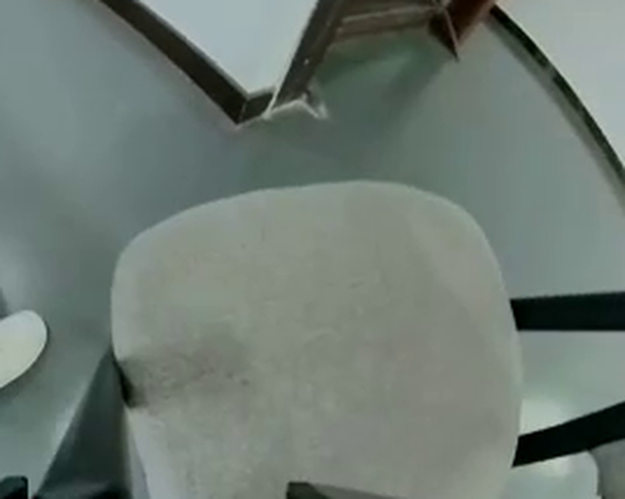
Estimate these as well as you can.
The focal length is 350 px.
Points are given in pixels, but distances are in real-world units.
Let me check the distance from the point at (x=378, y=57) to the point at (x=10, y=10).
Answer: Around 134.5 cm, point to point.
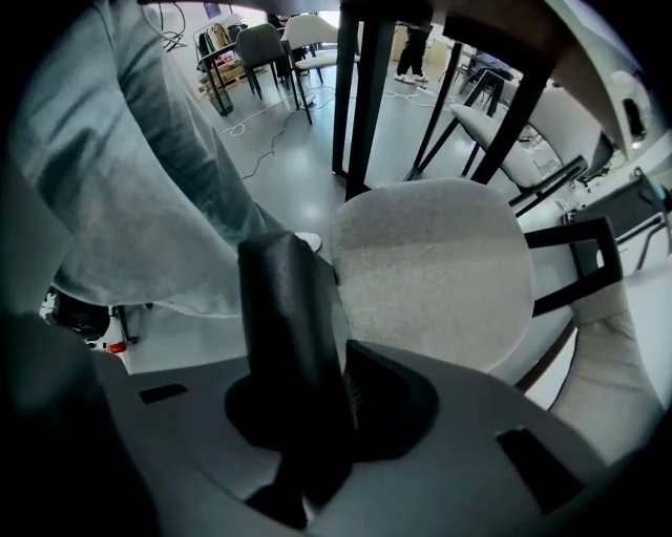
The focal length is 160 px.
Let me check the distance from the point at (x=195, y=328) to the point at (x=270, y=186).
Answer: Around 88.8 cm, point to point.
